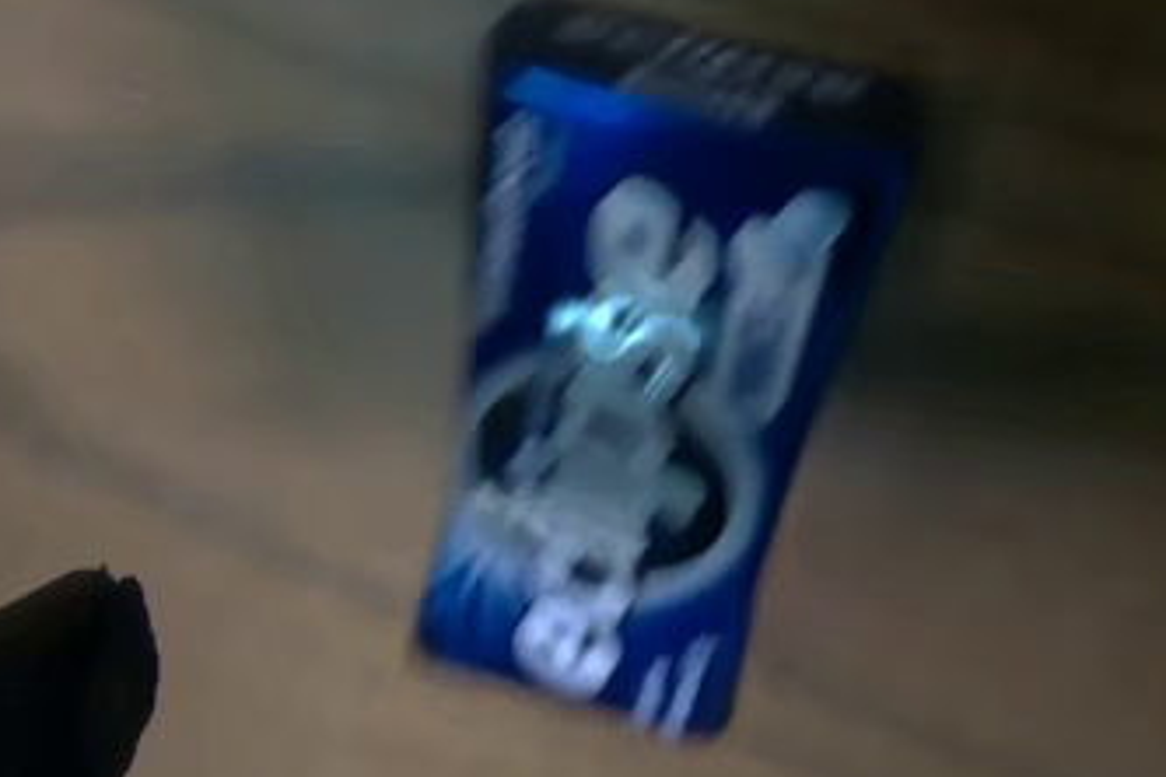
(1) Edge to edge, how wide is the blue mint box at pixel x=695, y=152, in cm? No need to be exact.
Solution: Looks like 3 cm.
